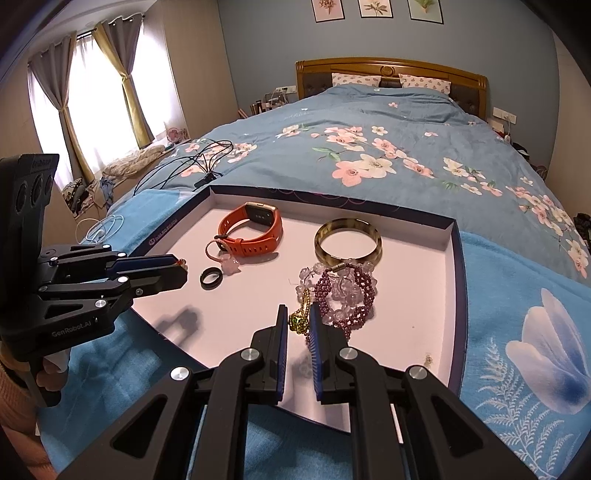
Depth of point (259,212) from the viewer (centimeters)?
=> about 23.5 centimeters
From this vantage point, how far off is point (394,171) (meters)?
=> about 0.433 meters
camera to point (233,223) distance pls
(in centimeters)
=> about 24.6 centimeters
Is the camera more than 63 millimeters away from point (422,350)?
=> yes
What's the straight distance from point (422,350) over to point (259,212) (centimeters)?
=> about 19.9 centimeters
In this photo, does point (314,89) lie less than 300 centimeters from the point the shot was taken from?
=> yes
